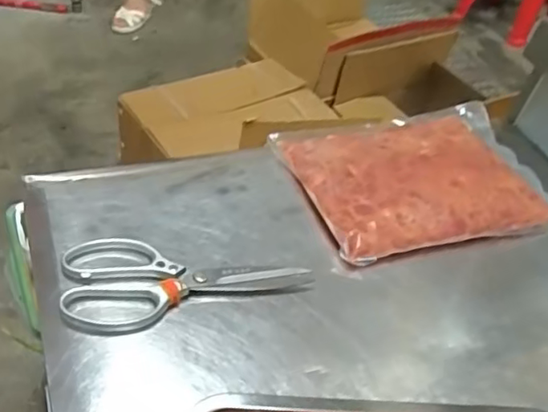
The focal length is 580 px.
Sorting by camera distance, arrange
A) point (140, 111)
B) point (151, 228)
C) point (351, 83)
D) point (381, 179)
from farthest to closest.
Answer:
point (351, 83) → point (140, 111) → point (381, 179) → point (151, 228)

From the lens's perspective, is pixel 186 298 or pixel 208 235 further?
pixel 208 235

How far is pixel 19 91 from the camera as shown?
178.9cm

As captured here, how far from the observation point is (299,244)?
23.60 inches

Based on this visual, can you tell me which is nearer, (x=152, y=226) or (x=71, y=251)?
(x=71, y=251)

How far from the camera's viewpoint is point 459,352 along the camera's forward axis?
527mm

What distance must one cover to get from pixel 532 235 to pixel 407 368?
0.24m

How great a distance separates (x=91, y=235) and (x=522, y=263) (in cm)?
43.0

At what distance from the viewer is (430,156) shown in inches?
27.02

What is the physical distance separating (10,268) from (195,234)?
0.35m

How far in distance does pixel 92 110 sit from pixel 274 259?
1390 mm

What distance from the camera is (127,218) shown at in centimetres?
56.7

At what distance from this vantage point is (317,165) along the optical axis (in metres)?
0.66

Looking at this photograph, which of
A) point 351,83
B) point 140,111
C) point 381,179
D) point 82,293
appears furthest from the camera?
point 351,83

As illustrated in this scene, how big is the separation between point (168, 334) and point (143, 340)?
0.89 inches

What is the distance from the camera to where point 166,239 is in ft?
1.84

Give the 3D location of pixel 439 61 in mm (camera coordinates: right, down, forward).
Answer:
(456, -403, 1866)

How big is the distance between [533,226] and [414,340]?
21.5cm

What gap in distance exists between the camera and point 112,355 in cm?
45.2

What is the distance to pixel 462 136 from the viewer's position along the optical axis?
72.4 centimetres

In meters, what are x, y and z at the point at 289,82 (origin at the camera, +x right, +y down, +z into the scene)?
(0.027, -0.320, 1.633)

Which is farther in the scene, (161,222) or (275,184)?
(275,184)

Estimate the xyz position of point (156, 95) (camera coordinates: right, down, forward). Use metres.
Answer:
(-0.318, -0.287, 1.558)
